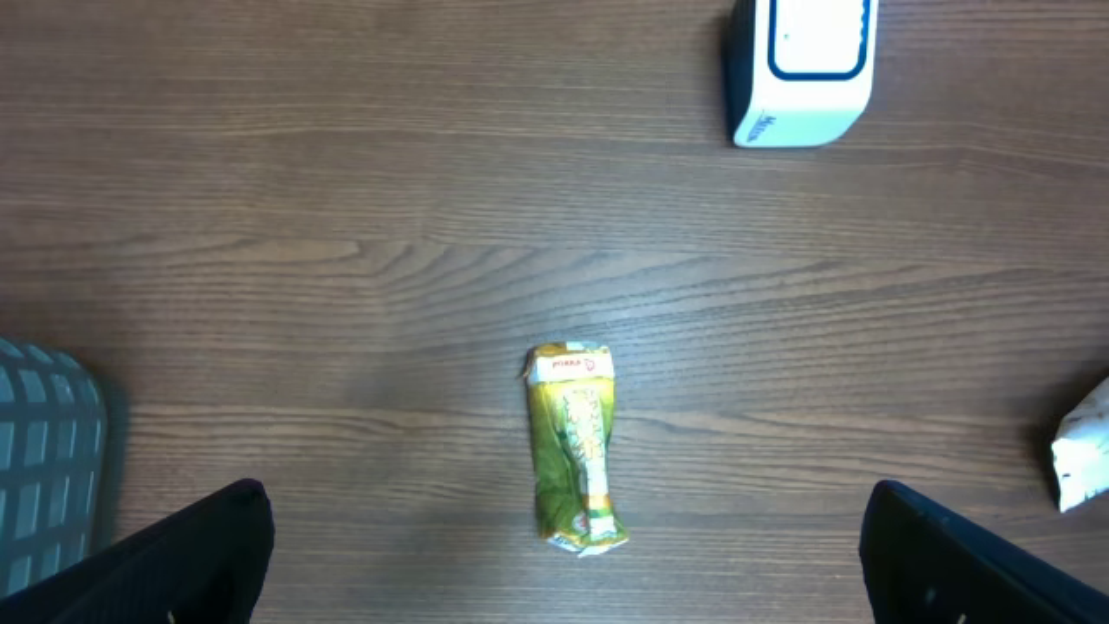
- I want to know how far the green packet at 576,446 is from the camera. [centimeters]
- 35.9 centimeters
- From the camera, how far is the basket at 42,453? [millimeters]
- 306 millimeters
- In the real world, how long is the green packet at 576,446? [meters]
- 0.139 meters
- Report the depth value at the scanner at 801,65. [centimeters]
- 39.0 centimeters
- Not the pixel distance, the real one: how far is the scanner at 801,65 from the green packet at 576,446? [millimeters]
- 304 millimeters
